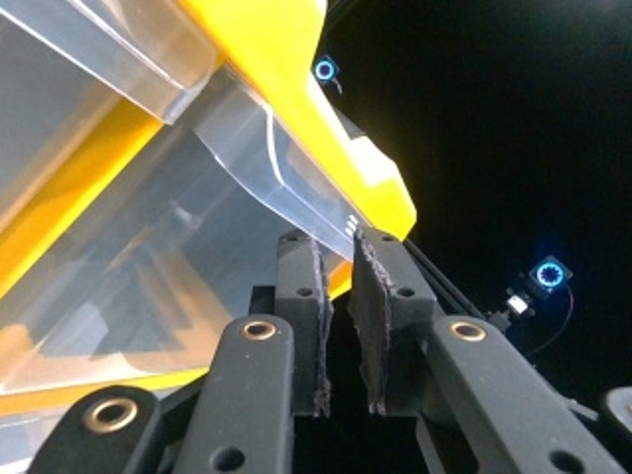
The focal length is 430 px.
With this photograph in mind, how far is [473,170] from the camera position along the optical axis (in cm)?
105.3

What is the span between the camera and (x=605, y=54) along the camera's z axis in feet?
2.948

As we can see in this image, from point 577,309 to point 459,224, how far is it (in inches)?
12.16

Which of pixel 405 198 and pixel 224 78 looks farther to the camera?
pixel 405 198

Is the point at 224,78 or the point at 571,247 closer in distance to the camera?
the point at 224,78

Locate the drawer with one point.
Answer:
(164, 267)

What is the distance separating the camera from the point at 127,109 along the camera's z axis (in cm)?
6.8

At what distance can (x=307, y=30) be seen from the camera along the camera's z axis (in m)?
0.067

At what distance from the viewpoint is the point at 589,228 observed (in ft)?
3.085

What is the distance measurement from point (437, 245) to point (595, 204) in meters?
0.340

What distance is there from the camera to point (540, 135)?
0.979 m

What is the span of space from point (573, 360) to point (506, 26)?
76.0 cm

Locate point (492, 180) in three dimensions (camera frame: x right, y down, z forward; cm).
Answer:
(41.7, -13.3, 103.2)

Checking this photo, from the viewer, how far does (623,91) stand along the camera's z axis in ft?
2.928

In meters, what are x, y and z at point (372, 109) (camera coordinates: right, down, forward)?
(0.150, -0.344, 1.163)

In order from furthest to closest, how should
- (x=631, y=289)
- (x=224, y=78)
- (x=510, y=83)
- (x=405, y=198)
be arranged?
(x=510, y=83) > (x=631, y=289) > (x=405, y=198) > (x=224, y=78)

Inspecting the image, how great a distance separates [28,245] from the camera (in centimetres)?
7.1

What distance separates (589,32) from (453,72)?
0.924ft
